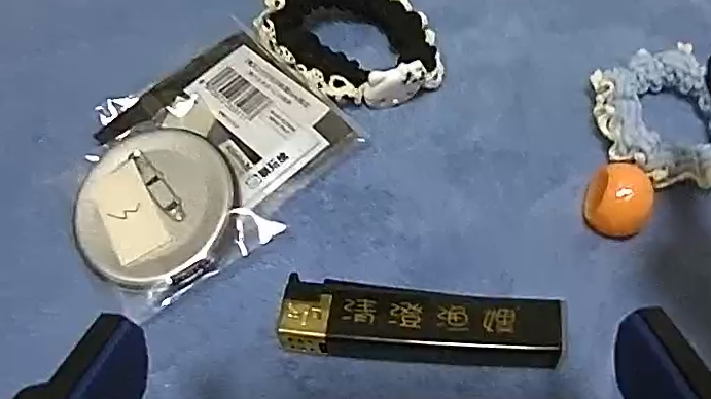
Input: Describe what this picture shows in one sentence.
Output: A gripper's two jaws are over a blue surface holding a round pin-back badge in a clear bag, two scrunchies, a shiny round bead-like ball and a narrow black object with characters on it.
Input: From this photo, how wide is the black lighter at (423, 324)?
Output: About 2.0 centimetres.
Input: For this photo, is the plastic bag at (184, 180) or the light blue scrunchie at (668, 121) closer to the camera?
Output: The plastic bag is the nearer one.
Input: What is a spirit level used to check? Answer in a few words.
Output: Whether a surface is level
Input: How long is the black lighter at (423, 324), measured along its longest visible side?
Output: It comes to about 7.9 centimetres.
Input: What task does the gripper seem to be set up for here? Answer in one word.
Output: Grasping
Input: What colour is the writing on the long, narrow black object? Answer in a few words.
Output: Gold
